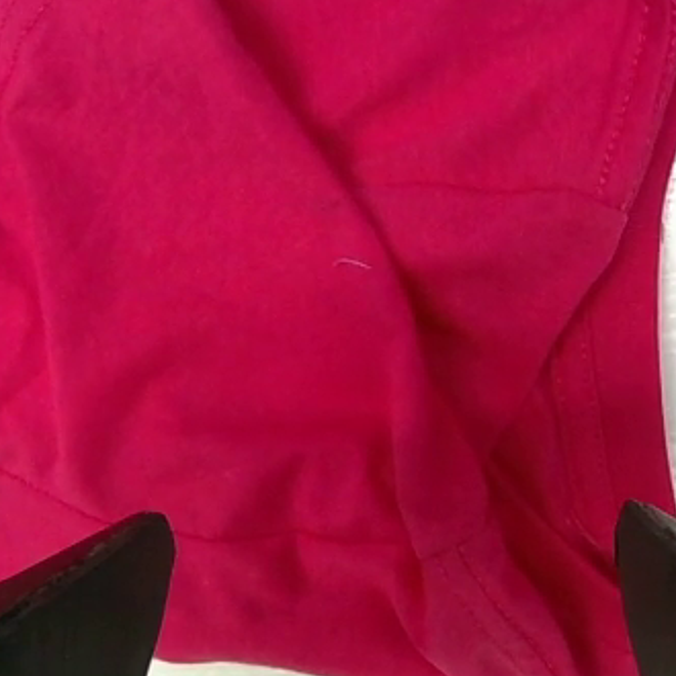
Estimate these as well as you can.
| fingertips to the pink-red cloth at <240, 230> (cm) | 11.1 |
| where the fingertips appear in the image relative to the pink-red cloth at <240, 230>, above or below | below |
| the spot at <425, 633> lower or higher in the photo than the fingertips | lower |
